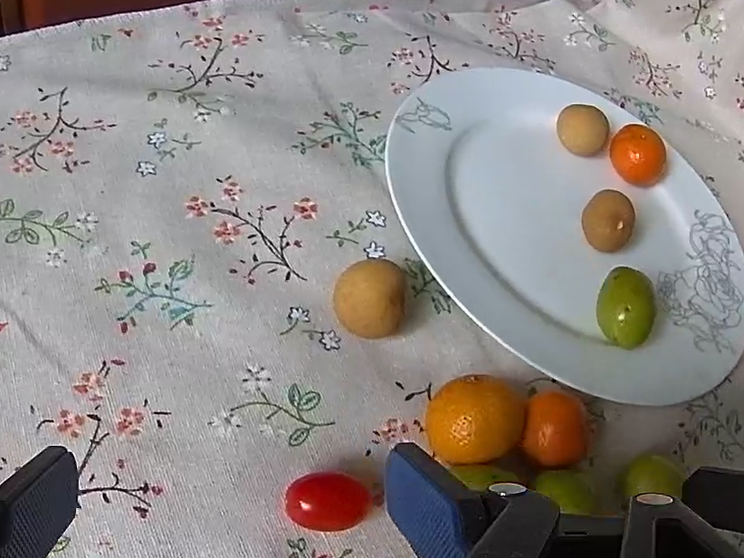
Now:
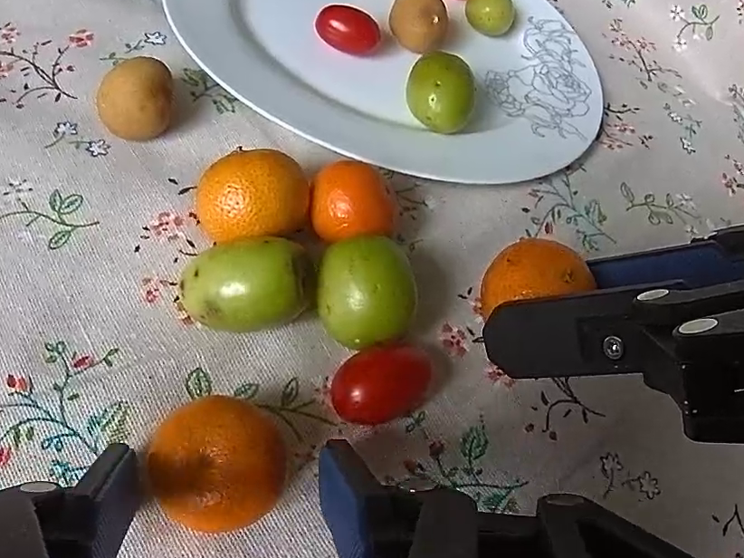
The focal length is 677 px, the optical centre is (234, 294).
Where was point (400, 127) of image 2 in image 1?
[589, 340]
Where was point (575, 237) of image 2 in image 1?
[716, 448]
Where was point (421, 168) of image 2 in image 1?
[608, 391]
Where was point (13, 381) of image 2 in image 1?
out of view
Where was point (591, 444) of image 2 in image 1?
out of view
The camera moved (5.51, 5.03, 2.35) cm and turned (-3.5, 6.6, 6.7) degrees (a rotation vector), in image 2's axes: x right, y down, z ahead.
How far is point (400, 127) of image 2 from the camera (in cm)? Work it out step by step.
Match in image 1: (589, 340)
Lens distortion: too large to triangulate
Depth ≈ 24.3 cm
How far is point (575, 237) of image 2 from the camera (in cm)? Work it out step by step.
Match in image 1: (716, 448)
Lens distortion: too large to triangulate
Depth ≈ 23.5 cm
